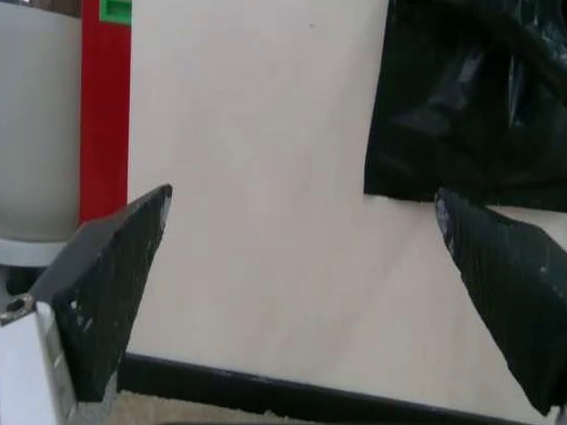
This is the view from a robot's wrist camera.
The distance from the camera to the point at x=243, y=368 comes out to 55.8 cm.
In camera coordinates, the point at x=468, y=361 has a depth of 54.1 cm.
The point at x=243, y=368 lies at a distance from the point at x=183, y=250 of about 17.5 cm.
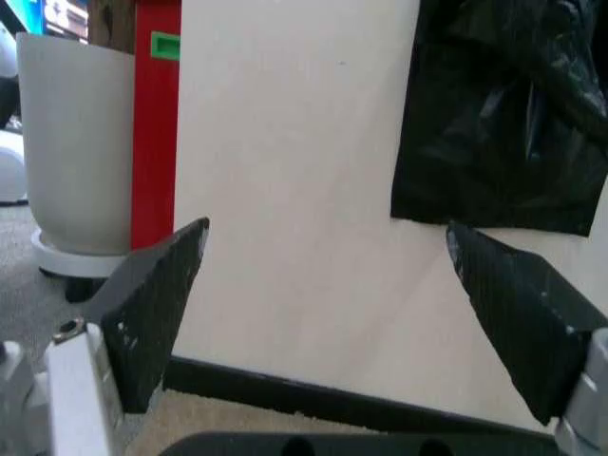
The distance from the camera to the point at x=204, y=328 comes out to 55.2 cm.
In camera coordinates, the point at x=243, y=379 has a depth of 55.4 cm.
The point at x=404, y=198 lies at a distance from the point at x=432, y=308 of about 15.2 cm.
